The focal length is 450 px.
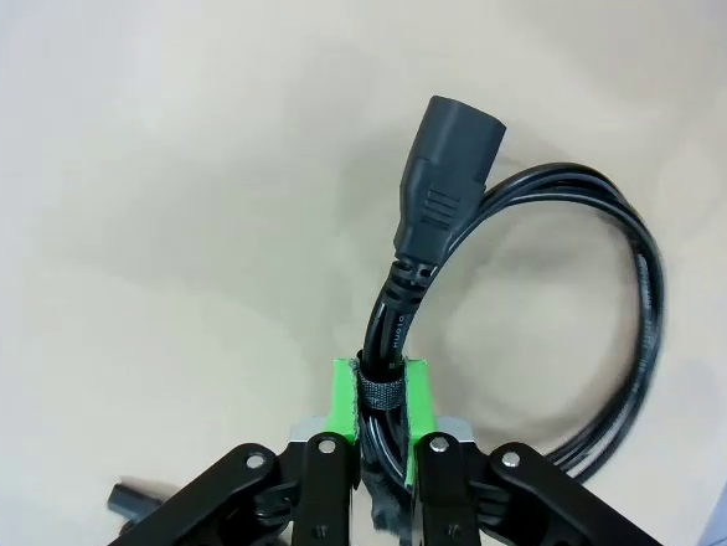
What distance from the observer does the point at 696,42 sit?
14.7 cm

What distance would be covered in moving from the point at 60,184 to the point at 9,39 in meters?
0.089

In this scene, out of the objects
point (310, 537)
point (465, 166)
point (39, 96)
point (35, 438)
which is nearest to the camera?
point (310, 537)

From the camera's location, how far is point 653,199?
167mm

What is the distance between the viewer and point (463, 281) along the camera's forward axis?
0.178 metres

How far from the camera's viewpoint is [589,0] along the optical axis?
147 mm

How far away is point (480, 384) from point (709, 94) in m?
0.175

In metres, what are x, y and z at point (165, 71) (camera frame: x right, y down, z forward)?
(-0.081, -0.083, 0.159)

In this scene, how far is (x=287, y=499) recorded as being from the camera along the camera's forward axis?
0.312ft

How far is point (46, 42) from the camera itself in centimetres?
15.4

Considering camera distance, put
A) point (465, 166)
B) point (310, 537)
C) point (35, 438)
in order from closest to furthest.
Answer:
point (310, 537), point (465, 166), point (35, 438)

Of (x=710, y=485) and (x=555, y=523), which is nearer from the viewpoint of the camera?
(x=555, y=523)

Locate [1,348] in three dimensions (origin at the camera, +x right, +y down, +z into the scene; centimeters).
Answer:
(-20.5, 4.1, 19.4)

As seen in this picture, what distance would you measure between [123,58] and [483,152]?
0.498 ft

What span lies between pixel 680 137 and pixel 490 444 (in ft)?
0.552

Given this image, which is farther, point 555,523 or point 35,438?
point 35,438

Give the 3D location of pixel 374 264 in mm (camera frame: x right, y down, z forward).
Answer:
(4, -3, 178)

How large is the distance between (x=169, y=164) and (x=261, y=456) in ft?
0.413

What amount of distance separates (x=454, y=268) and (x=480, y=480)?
97 mm

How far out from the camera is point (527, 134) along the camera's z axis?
16.3 centimetres

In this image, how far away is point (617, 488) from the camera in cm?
20.6

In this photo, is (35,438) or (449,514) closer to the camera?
(449,514)

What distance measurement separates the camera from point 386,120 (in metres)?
0.163
